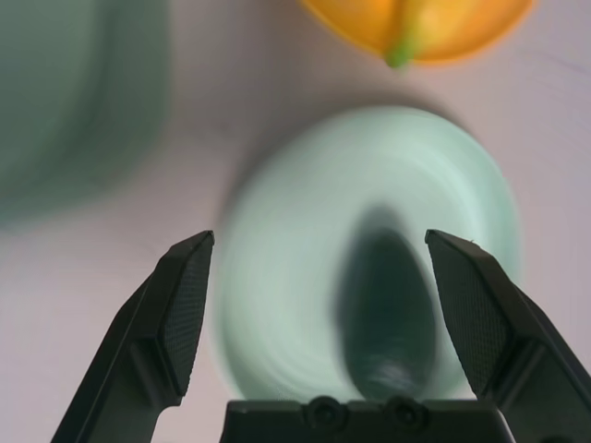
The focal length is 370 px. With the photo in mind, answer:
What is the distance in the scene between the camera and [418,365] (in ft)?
0.751

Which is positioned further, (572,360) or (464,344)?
(464,344)

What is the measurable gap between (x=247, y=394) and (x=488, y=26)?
0.773 feet

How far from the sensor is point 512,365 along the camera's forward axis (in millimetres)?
79

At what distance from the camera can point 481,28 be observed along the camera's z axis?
191 mm

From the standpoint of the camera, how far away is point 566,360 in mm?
70

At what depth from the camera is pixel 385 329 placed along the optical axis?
0.217 meters

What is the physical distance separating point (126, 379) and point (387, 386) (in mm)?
191

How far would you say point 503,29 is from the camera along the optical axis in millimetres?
190

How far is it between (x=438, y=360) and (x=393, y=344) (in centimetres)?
3.7

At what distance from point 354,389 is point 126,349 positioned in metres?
0.179

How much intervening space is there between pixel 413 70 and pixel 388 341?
156mm

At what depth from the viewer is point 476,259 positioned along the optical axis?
0.097 metres

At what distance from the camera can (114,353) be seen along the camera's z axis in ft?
0.243

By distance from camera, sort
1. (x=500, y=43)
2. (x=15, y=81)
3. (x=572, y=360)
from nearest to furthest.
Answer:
(x=572, y=360) < (x=15, y=81) < (x=500, y=43)

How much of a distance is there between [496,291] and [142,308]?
8.4 centimetres

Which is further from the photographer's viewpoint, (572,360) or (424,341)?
(424,341)

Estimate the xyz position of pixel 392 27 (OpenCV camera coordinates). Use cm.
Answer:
(5.1, -9.8, 18.1)

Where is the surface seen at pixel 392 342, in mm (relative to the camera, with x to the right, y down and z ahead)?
(62, 74, 220)

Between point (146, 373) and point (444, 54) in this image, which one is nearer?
point (146, 373)

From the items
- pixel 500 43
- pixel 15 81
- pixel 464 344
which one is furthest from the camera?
pixel 500 43

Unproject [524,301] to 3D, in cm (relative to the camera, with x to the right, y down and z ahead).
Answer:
(5.4, 1.9, 8.4)

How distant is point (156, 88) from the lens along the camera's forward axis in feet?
0.520
